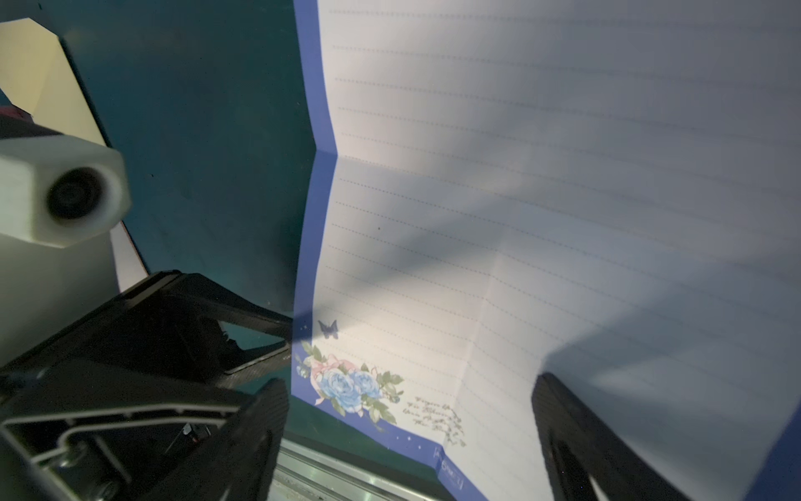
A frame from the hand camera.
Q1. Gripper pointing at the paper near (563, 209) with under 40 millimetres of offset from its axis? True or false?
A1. false

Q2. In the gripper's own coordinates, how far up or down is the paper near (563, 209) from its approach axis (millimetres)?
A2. up: 55 millimetres

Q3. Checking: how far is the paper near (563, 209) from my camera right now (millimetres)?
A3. 88 millimetres

